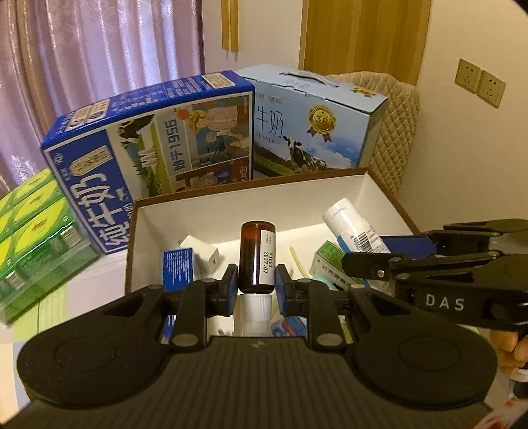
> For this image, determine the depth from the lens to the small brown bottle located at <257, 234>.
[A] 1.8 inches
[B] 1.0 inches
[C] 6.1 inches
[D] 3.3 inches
[C]
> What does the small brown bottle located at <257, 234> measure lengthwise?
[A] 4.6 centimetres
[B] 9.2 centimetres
[A]
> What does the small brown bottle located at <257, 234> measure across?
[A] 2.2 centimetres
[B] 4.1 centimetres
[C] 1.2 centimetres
[A]
